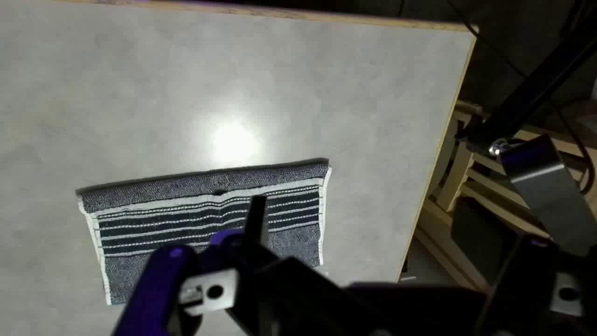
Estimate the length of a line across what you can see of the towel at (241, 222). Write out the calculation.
Real size: about 40.6 cm
Endpoints: (95, 247), (323, 209)
Apparent size = sqrt((323 - 95)^2 + (247 - 209)^2) = 231 px
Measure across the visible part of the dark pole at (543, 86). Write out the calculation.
Real size: about 3.2 cm
Endpoints: (531, 73), (551, 94)
Apparent size = sqrt((551 - 531)^2 + (94 - 73)^2) = 29 px
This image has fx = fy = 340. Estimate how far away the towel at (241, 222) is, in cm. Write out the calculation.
Depth = focal length * real size / apparent size = 340 * 40.6 / 231 = 59.8 cm
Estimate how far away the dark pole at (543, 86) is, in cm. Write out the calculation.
Depth = focal length * real size / apparent size = 340 * 3.2 / 29 = 37.5 cm
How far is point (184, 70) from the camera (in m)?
0.493
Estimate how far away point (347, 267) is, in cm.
81.3
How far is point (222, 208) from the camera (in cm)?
60.6
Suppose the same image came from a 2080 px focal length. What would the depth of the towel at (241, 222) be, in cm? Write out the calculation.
Depth = focal length * real size / apparent size = 2080 * 40.6 / 231 = 365.6 cm
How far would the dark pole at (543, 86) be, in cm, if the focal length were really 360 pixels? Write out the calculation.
Depth = focal length * real size / apparent size = 360 * 3.2 / 29 = 39.7 cm
